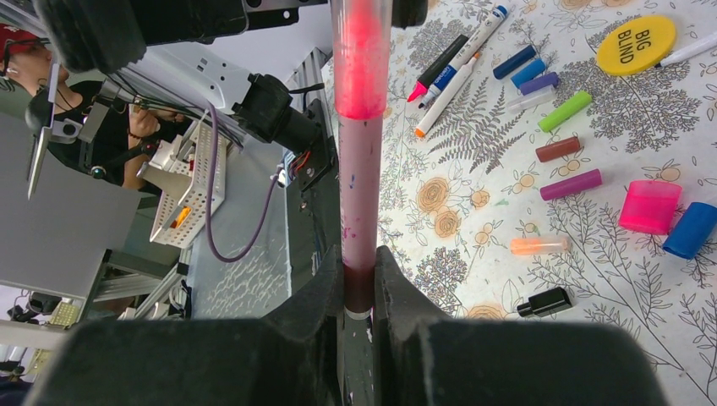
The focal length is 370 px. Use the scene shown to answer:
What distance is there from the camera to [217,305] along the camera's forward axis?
650mm

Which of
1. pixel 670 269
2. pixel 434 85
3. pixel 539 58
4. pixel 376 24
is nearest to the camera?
pixel 376 24

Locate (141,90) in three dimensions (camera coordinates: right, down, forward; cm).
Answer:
(-49.0, -26.0, 80.5)

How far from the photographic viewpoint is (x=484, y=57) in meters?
0.404

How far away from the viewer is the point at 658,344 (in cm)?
20.6

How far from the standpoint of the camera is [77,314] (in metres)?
1.909

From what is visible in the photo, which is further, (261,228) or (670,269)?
(261,228)

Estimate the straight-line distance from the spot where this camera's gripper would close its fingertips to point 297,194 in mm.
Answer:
455

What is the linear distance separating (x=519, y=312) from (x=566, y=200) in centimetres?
9.2

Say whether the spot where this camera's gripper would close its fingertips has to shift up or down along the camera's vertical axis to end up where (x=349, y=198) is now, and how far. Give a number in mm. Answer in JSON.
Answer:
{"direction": "up", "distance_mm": 21}

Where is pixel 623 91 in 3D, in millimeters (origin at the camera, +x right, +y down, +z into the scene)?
(201, -89, 277)

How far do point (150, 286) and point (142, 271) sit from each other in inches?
6.22

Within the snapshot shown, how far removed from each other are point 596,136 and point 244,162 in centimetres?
73.0

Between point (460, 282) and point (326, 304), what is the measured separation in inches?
9.86

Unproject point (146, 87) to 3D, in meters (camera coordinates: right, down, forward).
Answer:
(-0.476, -0.265, 0.802)

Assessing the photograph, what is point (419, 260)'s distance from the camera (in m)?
0.358

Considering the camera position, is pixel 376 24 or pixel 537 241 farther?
pixel 537 241

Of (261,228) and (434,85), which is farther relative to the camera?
(261,228)

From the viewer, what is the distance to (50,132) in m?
0.669

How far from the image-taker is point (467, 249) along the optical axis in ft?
1.062

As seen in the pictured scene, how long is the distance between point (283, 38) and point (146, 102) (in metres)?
0.346

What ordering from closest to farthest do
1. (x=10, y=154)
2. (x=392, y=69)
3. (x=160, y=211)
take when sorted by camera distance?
(x=392, y=69) < (x=160, y=211) < (x=10, y=154)

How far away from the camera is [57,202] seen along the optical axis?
2.069 m

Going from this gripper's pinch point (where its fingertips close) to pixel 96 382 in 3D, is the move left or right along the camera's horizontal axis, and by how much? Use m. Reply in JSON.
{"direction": "left", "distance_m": 0.022}

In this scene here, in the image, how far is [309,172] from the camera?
568 millimetres

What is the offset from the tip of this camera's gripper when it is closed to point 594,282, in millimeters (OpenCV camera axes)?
(156, 32, 91)

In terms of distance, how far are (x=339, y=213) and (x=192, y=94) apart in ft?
1.909
